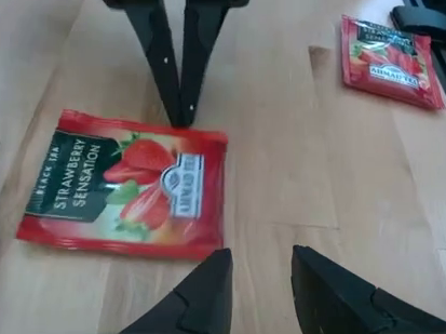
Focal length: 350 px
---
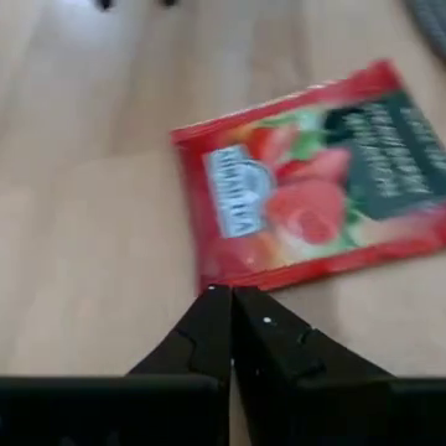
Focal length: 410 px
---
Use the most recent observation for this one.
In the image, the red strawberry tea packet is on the right.
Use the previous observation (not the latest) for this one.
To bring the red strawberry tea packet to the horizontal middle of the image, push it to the right.
